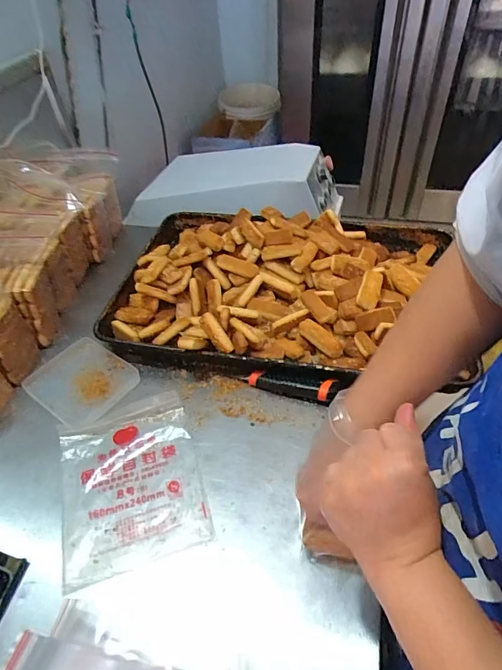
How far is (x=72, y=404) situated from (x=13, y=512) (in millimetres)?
163

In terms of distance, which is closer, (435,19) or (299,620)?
(299,620)

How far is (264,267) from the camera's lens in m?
0.77

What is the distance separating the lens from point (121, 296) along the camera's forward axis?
0.77 meters

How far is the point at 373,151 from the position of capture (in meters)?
1.79

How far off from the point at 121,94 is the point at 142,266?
93.0cm

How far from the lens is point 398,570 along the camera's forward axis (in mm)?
298

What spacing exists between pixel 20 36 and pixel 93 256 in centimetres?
68.9

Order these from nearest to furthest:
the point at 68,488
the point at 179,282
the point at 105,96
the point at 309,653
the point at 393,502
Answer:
1. the point at 393,502
2. the point at 309,653
3. the point at 68,488
4. the point at 179,282
5. the point at 105,96

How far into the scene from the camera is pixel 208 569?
47.2 cm

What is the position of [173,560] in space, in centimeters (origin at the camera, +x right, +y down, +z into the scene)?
(-8.8, 25.7, 48.1)

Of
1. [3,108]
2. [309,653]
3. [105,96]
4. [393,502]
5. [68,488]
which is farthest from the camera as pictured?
[105,96]

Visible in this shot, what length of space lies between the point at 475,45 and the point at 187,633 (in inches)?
114.22

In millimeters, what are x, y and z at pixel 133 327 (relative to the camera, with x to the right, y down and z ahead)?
(-202, -13, 725)

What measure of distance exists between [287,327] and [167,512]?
0.33 m

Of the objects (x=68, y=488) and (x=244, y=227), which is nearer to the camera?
(x=68, y=488)

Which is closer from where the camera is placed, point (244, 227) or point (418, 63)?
point (244, 227)

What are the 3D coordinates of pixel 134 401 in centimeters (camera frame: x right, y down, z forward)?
(-17.7, 10.1, 63.7)

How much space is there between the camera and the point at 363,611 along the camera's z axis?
44.9 centimetres

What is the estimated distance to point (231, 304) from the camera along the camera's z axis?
75.0 cm

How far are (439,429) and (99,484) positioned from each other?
0.42 meters

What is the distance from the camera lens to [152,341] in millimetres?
681

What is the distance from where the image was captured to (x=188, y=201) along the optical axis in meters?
1.11
